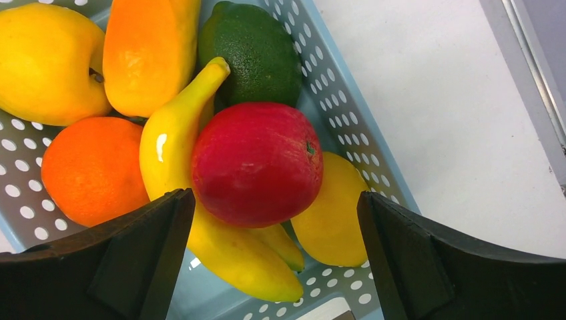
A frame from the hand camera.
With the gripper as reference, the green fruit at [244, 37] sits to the left.
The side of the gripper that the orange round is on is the left.
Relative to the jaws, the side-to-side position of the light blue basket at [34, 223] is 14.4 cm left.
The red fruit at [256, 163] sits 1.9 cm from the gripper's fingertips.
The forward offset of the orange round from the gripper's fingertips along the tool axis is 2.0 cm.
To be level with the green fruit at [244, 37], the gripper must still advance 9.2 cm.
